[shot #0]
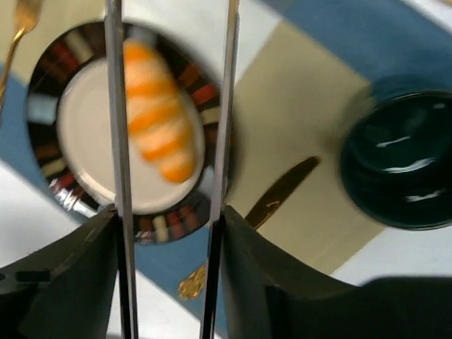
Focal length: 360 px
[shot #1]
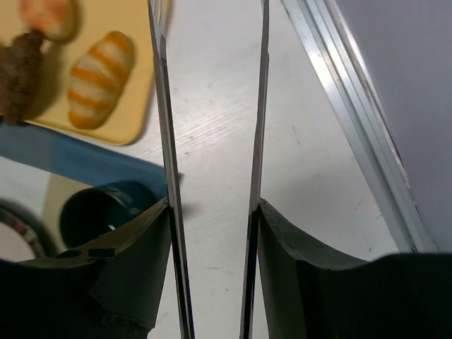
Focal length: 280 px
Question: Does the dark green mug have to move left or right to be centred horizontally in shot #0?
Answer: left

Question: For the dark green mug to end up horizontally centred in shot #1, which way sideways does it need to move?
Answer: right

